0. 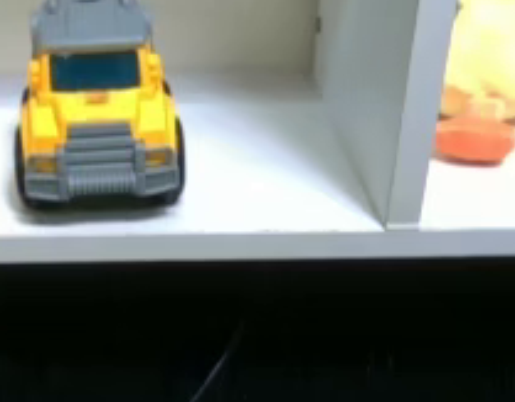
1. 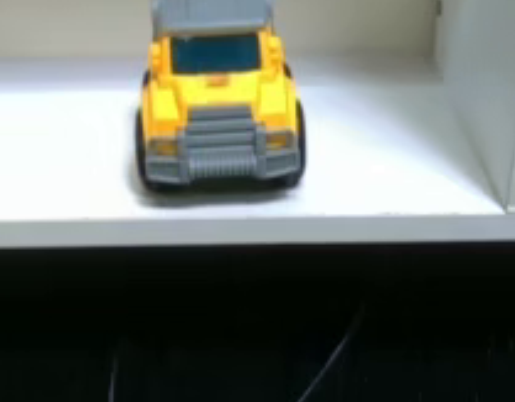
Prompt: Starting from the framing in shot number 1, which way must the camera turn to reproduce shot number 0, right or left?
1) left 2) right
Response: 2

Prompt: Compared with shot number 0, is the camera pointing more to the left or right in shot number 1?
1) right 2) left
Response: 2

